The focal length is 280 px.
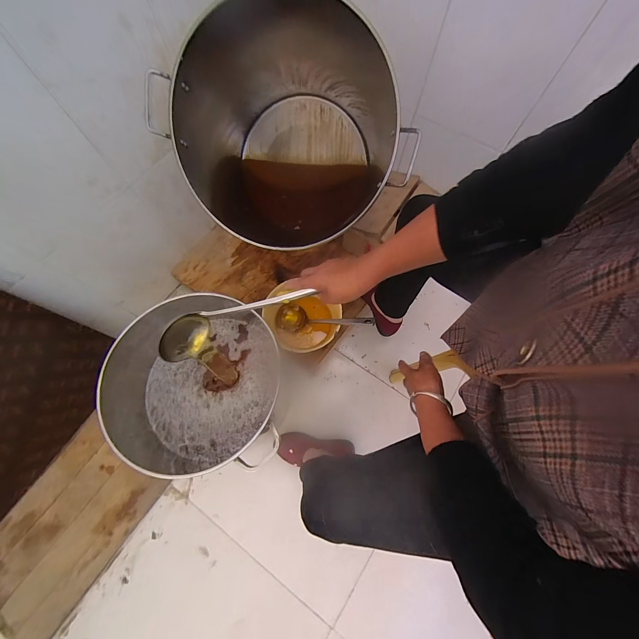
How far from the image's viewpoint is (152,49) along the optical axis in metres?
0.564

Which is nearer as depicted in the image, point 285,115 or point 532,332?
point 532,332

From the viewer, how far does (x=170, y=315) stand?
66.7 centimetres

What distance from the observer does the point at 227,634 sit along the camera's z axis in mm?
695

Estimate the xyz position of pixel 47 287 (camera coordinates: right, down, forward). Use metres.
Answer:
(-0.617, -0.072, 0.641)

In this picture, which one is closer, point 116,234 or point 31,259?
point 31,259

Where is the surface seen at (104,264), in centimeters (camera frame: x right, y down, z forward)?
(-56.0, -14.3, 73.5)

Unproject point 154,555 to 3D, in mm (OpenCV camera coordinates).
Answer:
(-442, 633, 758)

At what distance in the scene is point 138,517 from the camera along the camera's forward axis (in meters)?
0.768

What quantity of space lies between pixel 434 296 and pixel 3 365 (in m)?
1.167

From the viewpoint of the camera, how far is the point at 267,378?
700mm

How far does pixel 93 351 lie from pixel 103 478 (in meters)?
0.359

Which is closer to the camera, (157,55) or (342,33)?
(157,55)

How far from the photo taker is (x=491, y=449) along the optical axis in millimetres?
303

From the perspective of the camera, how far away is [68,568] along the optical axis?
0.722 metres

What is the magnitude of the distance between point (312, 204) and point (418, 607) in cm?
114.9

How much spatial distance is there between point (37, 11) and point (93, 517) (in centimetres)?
106.5

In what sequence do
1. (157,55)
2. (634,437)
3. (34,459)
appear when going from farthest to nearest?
1. (34,459)
2. (157,55)
3. (634,437)

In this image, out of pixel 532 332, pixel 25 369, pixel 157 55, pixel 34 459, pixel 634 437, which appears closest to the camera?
pixel 634 437

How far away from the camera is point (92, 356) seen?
2.543 feet

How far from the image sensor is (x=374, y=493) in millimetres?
371

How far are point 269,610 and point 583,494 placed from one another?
0.901 metres

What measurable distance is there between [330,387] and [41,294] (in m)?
0.762
